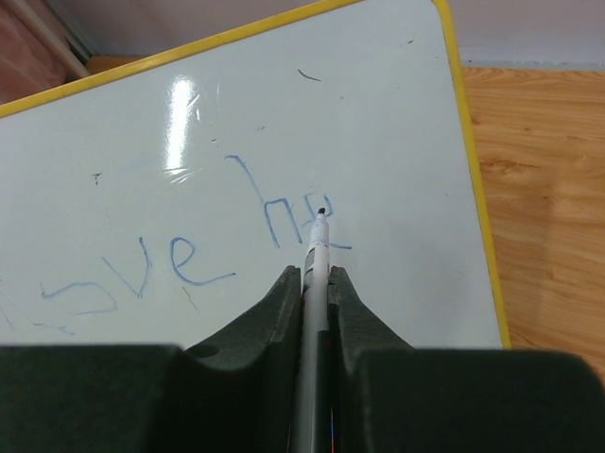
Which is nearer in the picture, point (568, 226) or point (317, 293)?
point (317, 293)

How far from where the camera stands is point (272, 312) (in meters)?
0.099

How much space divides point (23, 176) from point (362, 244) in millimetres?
202

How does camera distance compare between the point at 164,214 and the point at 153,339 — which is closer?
the point at 164,214

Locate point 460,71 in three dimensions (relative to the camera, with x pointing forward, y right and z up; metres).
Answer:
(0.216, 0.087, 0.086)

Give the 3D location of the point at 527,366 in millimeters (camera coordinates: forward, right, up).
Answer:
(32, 18, -11)

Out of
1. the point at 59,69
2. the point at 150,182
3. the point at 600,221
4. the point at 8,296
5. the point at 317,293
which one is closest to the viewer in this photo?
the point at 317,293

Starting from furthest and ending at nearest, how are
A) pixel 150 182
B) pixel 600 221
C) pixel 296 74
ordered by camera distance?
pixel 600 221 → pixel 150 182 → pixel 296 74

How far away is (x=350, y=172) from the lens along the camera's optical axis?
23.7cm

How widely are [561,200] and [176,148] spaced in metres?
0.340

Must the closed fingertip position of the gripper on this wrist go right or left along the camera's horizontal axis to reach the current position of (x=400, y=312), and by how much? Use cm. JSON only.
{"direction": "right", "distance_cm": 5.7}

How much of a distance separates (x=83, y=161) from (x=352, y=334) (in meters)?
0.217

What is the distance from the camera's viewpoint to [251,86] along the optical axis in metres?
0.227

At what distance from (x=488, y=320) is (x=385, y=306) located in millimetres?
69

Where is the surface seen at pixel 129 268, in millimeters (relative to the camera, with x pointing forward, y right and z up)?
(265, -108, -27)

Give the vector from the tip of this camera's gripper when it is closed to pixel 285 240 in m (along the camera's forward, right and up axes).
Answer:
(0.106, -0.016, 0.010)

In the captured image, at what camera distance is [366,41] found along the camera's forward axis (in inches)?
8.54

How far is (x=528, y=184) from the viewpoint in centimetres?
38.1

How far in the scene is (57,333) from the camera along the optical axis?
279mm

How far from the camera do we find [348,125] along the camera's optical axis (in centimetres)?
22.9

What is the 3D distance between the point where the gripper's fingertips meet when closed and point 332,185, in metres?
0.102

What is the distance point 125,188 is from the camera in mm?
247

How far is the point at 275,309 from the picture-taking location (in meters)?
0.101

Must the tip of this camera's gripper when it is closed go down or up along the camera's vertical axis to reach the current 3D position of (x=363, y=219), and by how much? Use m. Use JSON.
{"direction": "up", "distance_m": 0.023}

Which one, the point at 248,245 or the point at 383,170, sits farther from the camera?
the point at 248,245

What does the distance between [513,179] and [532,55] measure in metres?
0.190

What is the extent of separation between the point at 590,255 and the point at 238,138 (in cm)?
30.8
